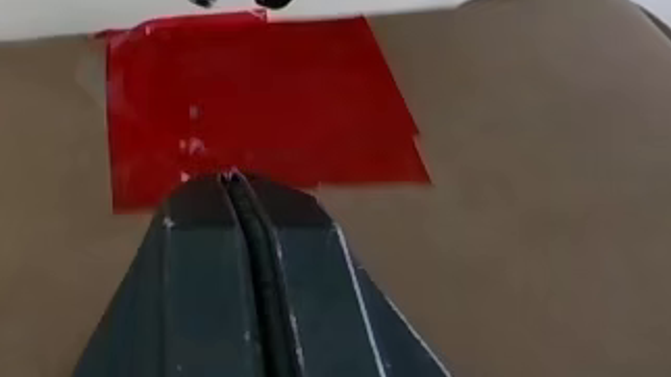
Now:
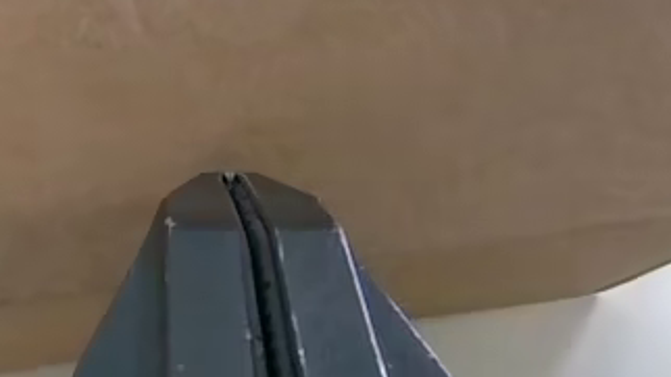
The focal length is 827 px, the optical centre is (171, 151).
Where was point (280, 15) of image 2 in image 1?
hidden
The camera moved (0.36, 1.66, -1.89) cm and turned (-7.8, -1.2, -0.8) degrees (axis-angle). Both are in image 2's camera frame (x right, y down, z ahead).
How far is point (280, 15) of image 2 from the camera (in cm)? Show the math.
Match in image 1: hidden, so can't triangulate
Estimated depth: about 11.1 cm
